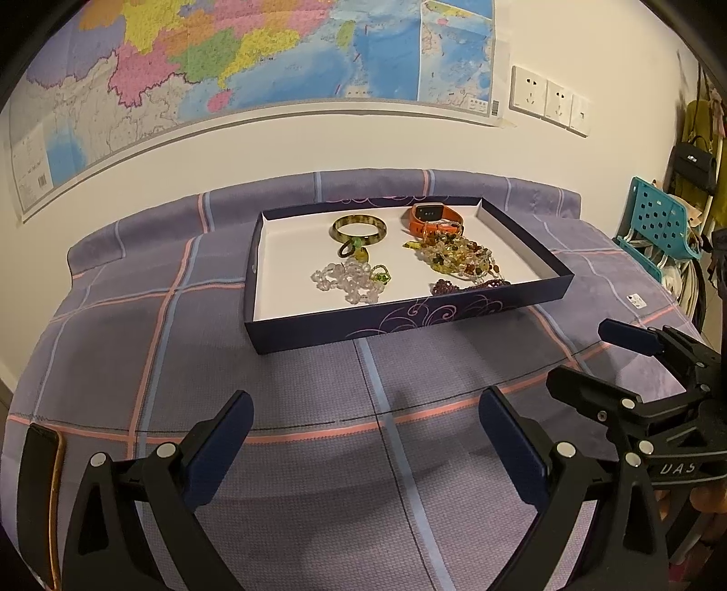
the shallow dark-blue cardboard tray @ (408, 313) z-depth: 19.5 centimetres.
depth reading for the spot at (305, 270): 25.9 centimetres.
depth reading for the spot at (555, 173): 43.8 centimetres.
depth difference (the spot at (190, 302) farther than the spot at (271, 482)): 9.8 centimetres.
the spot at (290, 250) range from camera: 28.4 centimetres.
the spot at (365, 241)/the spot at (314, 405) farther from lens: The spot at (365, 241).
